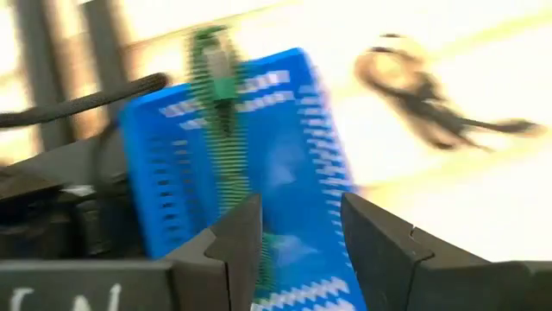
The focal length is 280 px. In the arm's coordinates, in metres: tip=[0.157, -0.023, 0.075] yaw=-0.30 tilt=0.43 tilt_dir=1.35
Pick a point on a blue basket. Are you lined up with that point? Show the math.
Blue basket: pixel (285, 164)
Spot straight below the gripper: (297, 195)
Gap right in the image ≈ -0.009 m
Gap up in the image ≈ 0.022 m
Image right, in the arm's axes = (cos(yaw), sin(yaw)) = (cos(-0.30), sin(-0.30)) = (0.955, -0.296)
Image up, in the arm's axes = (-sin(yaw), cos(yaw)) = (0.296, 0.955)
Move = gap right × image right + gap up × image up = -0.009 × (0.955, -0.296) + 0.022 × (0.296, 0.955) = (-0.002, 0.024) m
Goal = tip + move = (0.157, -0.023) + (-0.002, 0.024) = (0.155, 0.001) m
Distance to move = √((-0.002)² + 0.024²) = 0.024 m
Lined up (within 0.02 m)? 0.024 ≥ 0.02, so no
